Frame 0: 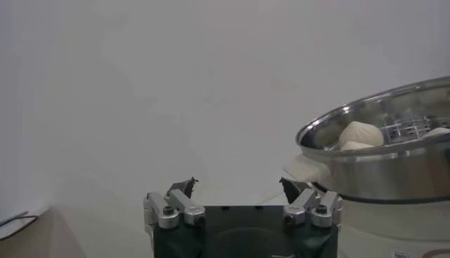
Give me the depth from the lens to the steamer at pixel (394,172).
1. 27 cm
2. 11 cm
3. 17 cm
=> 1
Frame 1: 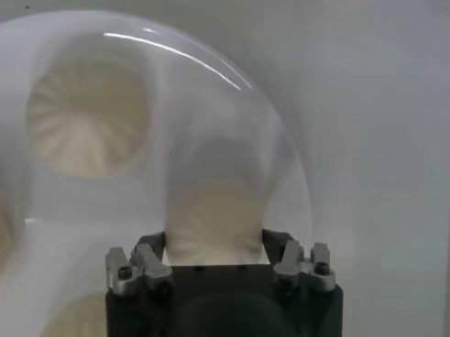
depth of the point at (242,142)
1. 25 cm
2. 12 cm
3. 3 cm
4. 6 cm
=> 1
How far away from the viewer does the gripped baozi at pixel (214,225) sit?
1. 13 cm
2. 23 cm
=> 2
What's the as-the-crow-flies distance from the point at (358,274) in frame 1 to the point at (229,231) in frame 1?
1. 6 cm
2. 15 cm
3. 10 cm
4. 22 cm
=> 2
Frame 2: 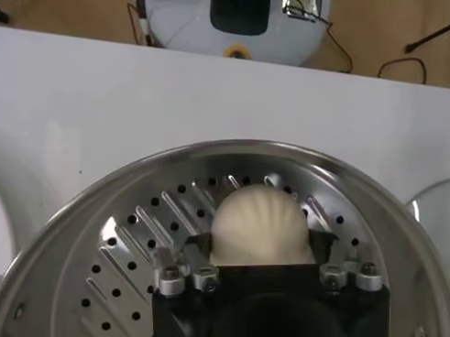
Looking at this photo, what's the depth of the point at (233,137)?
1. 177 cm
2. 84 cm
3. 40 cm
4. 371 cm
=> 3
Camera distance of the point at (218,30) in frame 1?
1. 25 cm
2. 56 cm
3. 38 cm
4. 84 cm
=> 1
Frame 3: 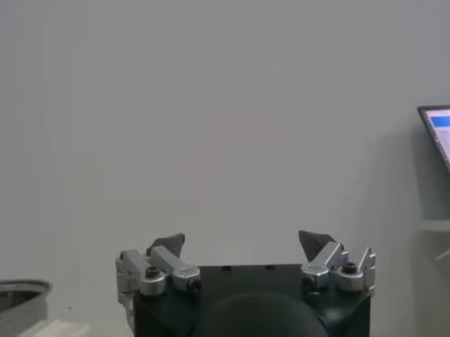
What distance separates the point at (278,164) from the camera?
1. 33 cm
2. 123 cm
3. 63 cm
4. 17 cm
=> 3
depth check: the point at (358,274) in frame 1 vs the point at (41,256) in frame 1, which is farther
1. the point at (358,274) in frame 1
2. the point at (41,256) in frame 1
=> 1
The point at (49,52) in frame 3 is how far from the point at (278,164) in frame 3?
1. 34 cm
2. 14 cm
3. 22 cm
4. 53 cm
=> 4
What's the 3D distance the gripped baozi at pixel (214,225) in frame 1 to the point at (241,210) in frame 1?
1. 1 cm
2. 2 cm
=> 2
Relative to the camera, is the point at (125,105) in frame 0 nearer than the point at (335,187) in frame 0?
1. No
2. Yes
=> 1
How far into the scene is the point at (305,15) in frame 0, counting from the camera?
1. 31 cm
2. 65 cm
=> 2
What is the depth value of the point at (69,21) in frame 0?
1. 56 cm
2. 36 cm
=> 1
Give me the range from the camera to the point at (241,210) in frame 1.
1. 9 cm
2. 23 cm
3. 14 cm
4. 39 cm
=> 2
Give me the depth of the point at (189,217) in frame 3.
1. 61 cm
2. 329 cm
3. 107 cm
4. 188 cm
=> 1
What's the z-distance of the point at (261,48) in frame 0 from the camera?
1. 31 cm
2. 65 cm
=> 2
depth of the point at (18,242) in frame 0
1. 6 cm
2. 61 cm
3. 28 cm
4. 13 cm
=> 2
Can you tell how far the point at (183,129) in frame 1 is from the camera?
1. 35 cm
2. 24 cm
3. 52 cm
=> 2
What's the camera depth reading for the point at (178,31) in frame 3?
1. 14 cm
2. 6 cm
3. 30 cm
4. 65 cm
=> 4
